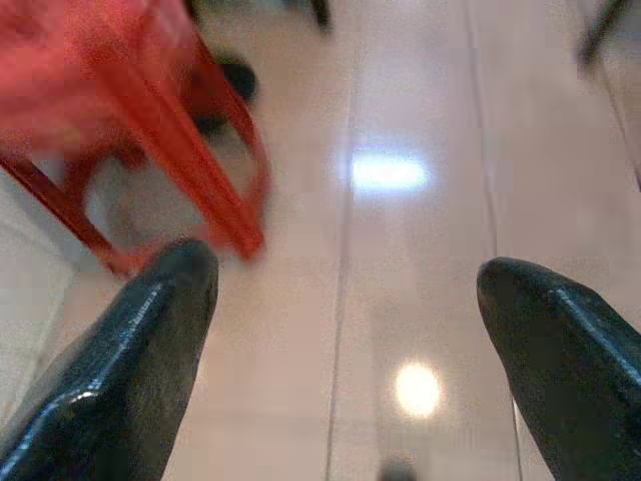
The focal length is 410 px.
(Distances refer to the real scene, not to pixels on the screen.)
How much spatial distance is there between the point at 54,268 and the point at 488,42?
112.2 cm

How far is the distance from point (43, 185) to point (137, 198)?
299 mm

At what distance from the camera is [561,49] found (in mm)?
955

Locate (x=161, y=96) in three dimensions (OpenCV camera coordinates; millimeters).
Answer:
(-206, -182, 516)

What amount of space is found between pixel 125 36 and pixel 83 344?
51.2 cm

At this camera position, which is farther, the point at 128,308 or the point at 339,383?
the point at 339,383

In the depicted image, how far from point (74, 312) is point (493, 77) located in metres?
1.08

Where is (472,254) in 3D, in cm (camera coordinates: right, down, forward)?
(29.0, 2.7, 79.3)

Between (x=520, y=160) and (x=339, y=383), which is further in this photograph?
(x=520, y=160)

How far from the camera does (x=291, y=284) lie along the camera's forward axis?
32.20 inches

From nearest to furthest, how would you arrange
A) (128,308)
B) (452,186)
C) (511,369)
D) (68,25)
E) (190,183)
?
(128,308), (511,369), (68,25), (190,183), (452,186)

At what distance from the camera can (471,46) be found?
1.02 metres

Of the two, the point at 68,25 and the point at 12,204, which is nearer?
the point at 68,25

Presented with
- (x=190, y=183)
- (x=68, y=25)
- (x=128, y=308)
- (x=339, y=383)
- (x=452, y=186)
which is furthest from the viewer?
(x=452, y=186)

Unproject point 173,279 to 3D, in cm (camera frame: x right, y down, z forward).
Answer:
(-2.8, 0.7, 7.6)

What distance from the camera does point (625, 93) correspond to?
87.8 cm

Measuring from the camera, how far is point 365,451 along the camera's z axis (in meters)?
0.65

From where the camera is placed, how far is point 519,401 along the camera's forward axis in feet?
0.28

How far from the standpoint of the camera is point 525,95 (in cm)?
91.8

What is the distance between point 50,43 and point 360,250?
584 mm

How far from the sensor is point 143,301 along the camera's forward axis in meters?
0.07

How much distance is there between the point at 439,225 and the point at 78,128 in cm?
63.7

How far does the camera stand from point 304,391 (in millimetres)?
715
